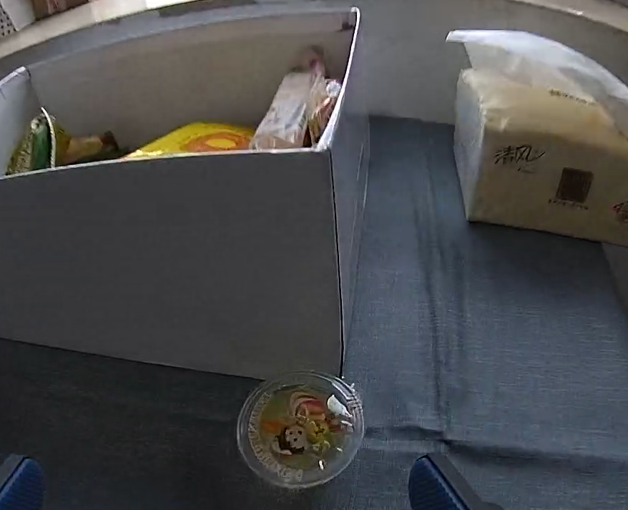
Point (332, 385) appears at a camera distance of 6 in.
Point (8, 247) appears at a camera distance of 6 in.
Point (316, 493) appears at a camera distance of 6 in.
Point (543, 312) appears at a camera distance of 9 in.
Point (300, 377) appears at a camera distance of 6 in.
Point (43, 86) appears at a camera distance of 13 in.
